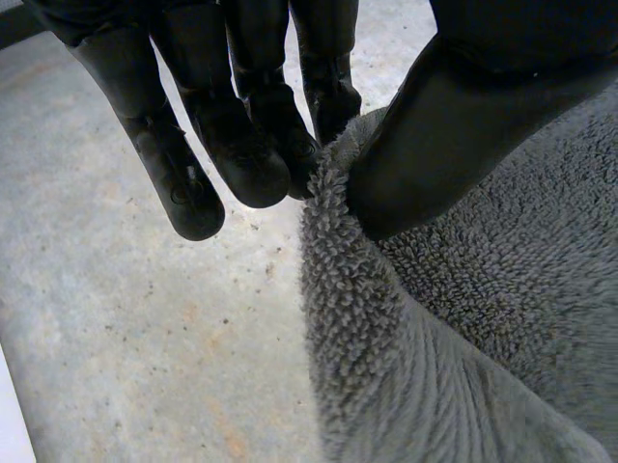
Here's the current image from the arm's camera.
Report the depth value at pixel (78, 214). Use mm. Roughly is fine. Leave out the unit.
670

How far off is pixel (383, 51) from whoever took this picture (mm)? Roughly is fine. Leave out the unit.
854

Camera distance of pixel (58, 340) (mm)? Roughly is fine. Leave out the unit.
569

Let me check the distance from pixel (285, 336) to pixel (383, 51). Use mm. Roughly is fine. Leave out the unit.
672

